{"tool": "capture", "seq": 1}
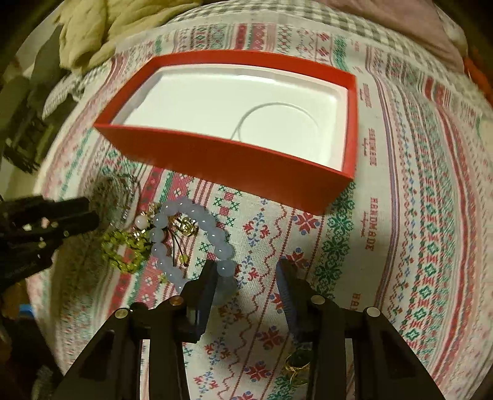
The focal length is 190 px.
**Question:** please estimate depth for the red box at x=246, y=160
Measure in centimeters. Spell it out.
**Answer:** eight centimetres

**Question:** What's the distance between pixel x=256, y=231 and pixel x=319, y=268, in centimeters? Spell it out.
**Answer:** five centimetres

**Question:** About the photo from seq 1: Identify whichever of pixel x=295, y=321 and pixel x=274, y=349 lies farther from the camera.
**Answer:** pixel x=274, y=349

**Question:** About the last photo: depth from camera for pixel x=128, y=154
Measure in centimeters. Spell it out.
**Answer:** twelve centimetres

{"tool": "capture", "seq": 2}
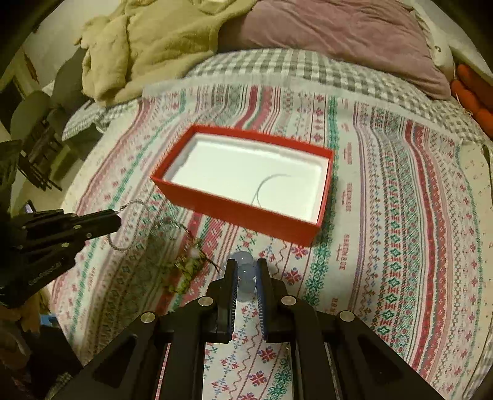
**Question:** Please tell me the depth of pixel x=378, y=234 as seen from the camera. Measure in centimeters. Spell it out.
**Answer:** eighteen centimetres

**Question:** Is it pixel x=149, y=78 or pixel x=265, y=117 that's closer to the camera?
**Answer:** pixel x=265, y=117

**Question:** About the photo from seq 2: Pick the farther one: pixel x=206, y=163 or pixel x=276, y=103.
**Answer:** pixel x=276, y=103

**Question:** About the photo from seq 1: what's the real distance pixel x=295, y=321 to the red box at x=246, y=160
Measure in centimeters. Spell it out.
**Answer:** seven centimetres

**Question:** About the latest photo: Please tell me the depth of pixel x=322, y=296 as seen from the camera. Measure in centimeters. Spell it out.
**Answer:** seventeen centimetres

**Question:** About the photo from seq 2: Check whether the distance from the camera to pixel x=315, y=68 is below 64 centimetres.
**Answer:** yes

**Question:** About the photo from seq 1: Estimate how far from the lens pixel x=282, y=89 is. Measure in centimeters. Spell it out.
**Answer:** eleven centimetres

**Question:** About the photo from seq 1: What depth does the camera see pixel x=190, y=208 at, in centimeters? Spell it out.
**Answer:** thirteen centimetres

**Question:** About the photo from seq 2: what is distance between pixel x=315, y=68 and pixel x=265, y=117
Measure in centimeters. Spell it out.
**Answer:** eighteen centimetres

